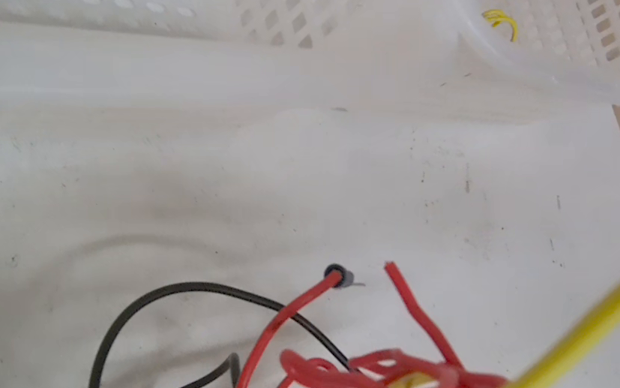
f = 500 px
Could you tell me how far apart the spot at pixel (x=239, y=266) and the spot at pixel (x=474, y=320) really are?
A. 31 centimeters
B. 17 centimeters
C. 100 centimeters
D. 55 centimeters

B

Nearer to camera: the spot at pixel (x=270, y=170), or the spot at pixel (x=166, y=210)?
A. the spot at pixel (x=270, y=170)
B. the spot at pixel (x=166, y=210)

B

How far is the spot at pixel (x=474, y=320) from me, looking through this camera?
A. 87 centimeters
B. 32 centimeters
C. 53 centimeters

B

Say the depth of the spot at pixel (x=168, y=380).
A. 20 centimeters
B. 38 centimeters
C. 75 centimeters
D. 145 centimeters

A

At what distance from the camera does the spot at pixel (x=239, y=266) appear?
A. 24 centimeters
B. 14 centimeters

A

